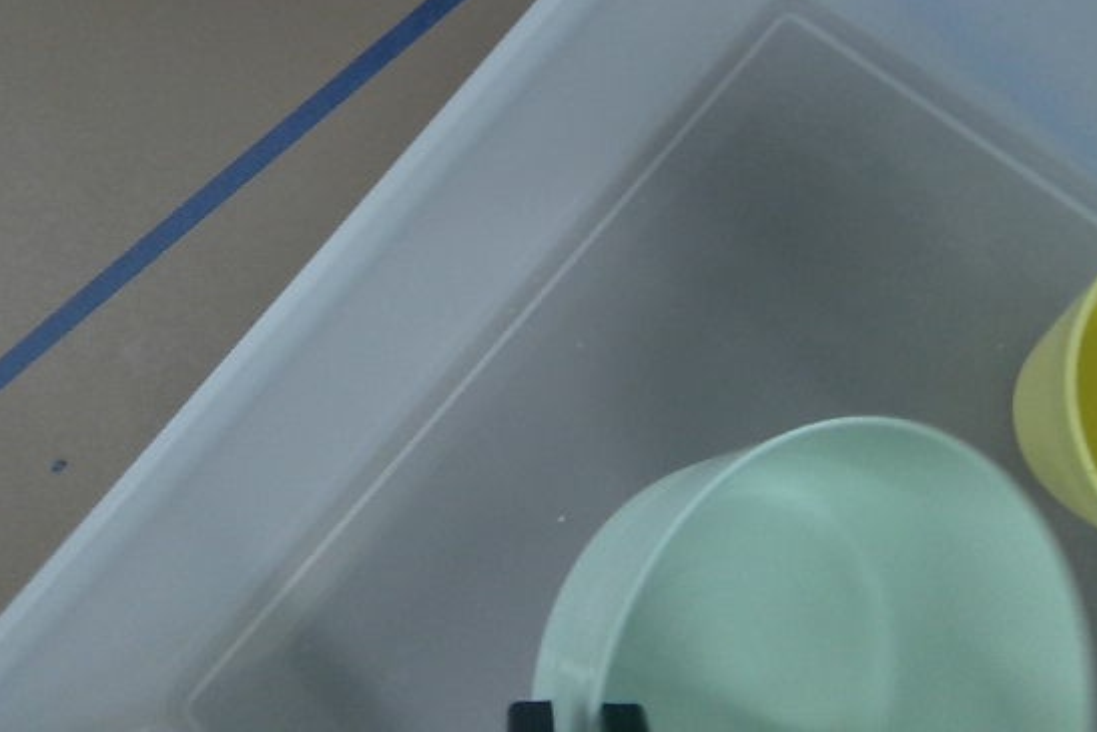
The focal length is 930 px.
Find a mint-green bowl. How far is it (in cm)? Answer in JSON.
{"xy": [845, 576], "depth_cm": 22.1}
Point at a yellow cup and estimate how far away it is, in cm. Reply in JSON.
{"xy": [1081, 456], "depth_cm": 17.6}
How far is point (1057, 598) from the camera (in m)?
0.192
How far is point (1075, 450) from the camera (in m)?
0.179
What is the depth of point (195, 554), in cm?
25.5
